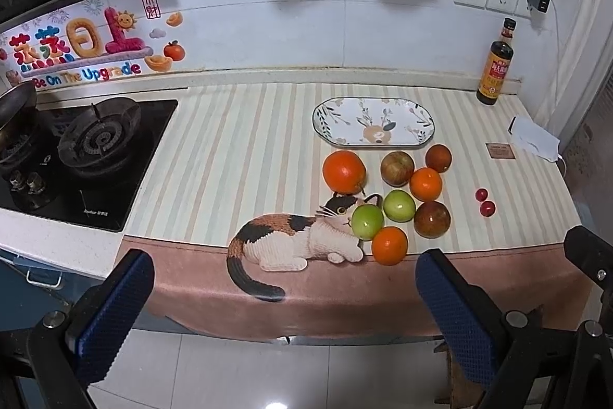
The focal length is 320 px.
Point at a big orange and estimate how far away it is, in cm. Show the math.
Location: (343, 169)
Endpoints: (344, 150), (344, 194)
Size in pixels = 194 - 150 = 44 px
Actual size ≈ 7.8 cm
Distance = focal length · actual size / size in pixels = 320 · 7.8 / 44 = 56.7 cm
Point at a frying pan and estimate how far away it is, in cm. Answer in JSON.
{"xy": [19, 101], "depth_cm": 69.3}
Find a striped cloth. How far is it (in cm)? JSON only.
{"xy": [242, 152], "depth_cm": 67.5}
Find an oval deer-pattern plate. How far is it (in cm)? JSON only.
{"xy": [346, 122], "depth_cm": 70.5}
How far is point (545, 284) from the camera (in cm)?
41.7
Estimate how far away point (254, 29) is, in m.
0.728
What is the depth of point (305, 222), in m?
0.554
